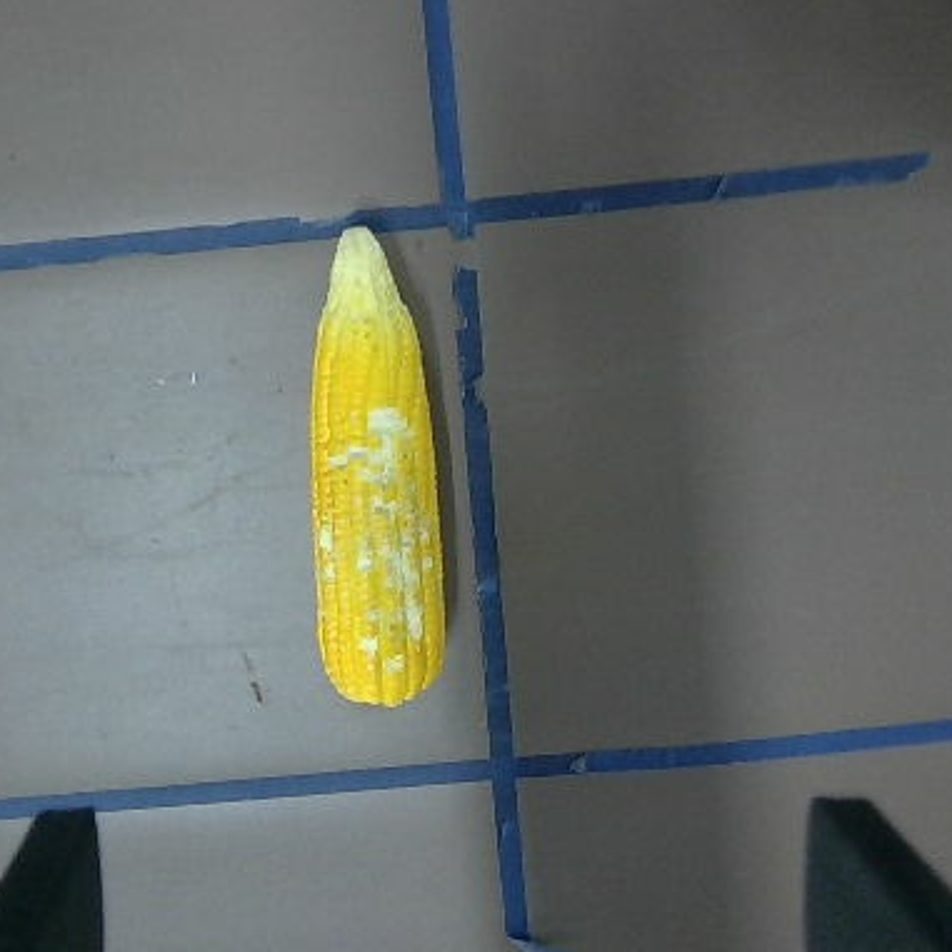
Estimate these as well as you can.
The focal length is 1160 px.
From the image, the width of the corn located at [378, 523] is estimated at 45 millimetres.
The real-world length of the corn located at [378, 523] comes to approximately 179 millimetres.
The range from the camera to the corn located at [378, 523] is 422 millimetres.
